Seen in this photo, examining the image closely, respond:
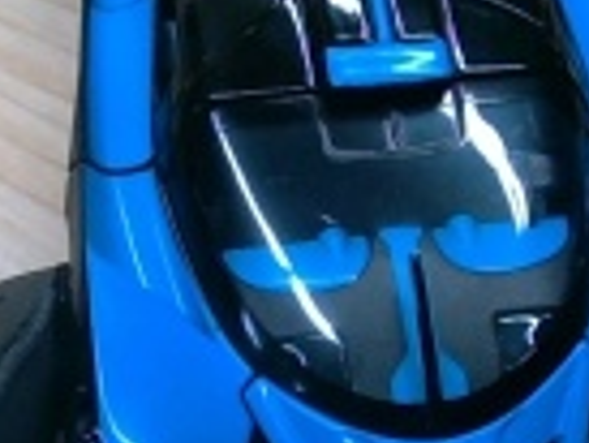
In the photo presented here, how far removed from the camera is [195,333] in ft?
0.248

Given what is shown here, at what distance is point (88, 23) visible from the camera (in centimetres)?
9.0

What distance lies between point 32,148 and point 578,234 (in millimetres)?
80

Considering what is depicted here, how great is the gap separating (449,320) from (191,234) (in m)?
0.023

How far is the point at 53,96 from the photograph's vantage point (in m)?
0.134

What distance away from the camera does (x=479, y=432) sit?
0.071m

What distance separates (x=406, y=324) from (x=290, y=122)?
0.066 ft

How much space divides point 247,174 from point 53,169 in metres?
0.056

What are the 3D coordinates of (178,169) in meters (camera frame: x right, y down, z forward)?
(-0.010, -0.004, 0.081)

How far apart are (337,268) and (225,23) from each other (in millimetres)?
25

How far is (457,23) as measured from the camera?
0.273ft

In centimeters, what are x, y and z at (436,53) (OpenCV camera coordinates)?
(1.2, -1.5, 8.1)

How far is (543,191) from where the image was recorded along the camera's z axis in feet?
0.257

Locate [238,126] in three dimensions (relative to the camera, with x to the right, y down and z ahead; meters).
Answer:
(-0.005, -0.008, 0.081)

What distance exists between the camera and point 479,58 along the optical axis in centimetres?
8.2

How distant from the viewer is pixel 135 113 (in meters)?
0.084

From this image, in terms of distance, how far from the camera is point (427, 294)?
75mm
